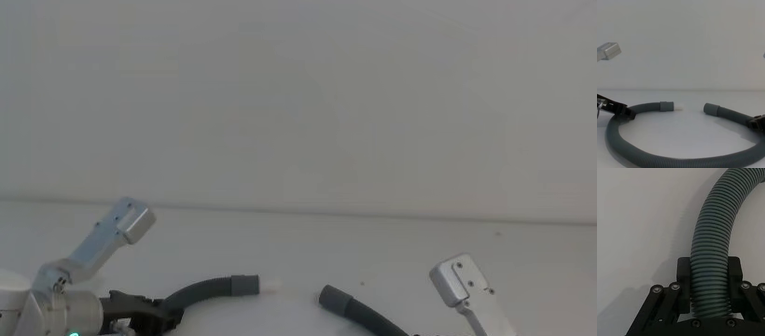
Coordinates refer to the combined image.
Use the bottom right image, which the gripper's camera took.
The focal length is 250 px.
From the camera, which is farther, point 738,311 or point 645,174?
point 645,174

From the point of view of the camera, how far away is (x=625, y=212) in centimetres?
18.6

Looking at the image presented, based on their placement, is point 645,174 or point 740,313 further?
point 645,174

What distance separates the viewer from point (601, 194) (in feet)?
0.62

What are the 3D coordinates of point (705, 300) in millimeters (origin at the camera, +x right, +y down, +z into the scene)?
(15, 29, 151)

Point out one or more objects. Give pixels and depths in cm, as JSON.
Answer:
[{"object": "pipe", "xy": [712, 242], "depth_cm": 15.7}]

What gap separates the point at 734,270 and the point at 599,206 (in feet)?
0.36

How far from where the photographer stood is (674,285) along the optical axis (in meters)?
0.15

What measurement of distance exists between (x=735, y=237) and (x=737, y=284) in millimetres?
39

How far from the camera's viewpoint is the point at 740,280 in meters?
0.15

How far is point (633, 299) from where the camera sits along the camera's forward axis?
0.17 metres

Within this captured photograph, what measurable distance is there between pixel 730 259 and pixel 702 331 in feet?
0.20

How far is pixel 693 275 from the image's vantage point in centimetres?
15.6

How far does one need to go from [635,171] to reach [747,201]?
0.299 feet

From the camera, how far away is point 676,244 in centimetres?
18.1

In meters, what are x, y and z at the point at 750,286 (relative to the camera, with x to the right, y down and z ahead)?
(0.041, 0.020, 0.146)

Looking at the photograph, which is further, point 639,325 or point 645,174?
point 645,174

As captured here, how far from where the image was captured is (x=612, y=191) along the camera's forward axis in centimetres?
19.0
